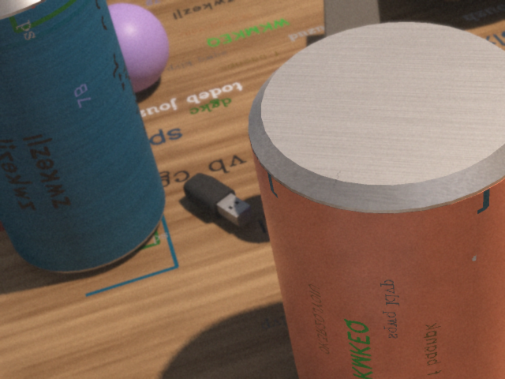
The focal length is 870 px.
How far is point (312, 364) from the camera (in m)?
0.26
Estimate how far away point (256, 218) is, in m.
0.35
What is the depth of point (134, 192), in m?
0.33
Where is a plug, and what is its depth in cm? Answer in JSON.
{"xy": [217, 199], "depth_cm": 34.8}
